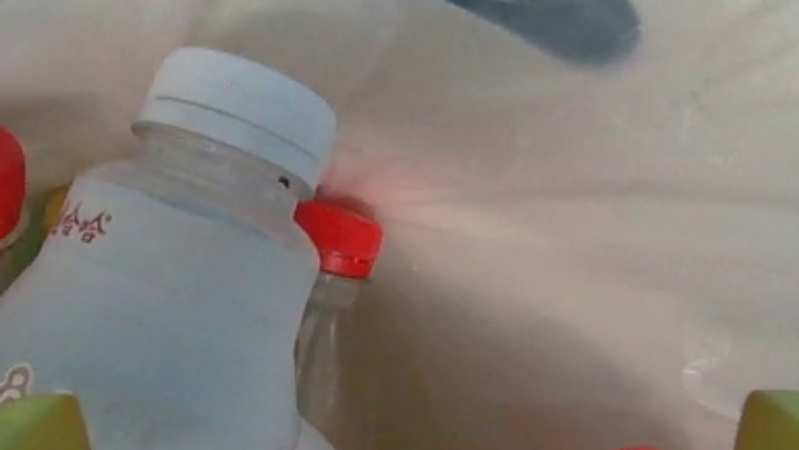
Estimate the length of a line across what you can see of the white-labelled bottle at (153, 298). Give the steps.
True size ≈ 5.5 cm
Edge pixels: (49, 231), (293, 390)
Size in the image = sqrt((293 - 49)^2 + (390 - 231)^2) = 291 px
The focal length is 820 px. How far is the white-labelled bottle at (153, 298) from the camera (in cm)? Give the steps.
Distance from the camera = focal length * true size / size in the image = 820 * 5.5 / 291 = 15.5 cm
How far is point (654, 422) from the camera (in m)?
0.216
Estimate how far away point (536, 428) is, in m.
0.250
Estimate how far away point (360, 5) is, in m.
0.183
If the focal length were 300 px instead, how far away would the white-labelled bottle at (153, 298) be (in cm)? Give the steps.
Distance from the camera = focal length * true size / size in the image = 300 * 5.5 / 291 = 5.7 cm
